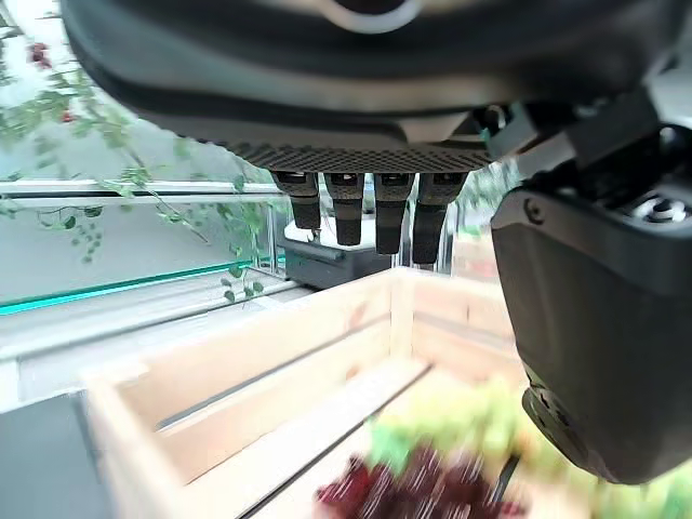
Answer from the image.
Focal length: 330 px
Query: What's the distance from my viewpoint to the point at x=657, y=467? No need to be exact. Tell me briefly.
Result: The depth of the point at x=657, y=467 is 0.07 m.
Query: distance from camera to the point at x=120, y=381? No need to be exact. Tell me briefly.
Result: The range from the camera to the point at x=120, y=381 is 0.24 m.
Query: How far back from the lens is the point at x=654, y=490? No need to be exact. Tell me briefly.
Result: The point at x=654, y=490 has a depth from the camera of 0.22 m.
Query: camera to the point at x=252, y=492 longer than camera to the point at x=666, y=182? Write 1 for yes and 0 for no.
Result: 1
Query: Work out how far the point at x=344, y=489 is from the camera's viewpoint. No need to be exact. Tell me briefly.
Result: The camera is separated from the point at x=344, y=489 by 0.23 m.
Query: Taking depth into account, what's the distance between the point at x=252, y=492 and the point at x=654, y=490? No need to be exact. Tell me briefly.
Result: The estimated distance from the point at x=654, y=490 to the point at x=252, y=492 is 0.29 m.
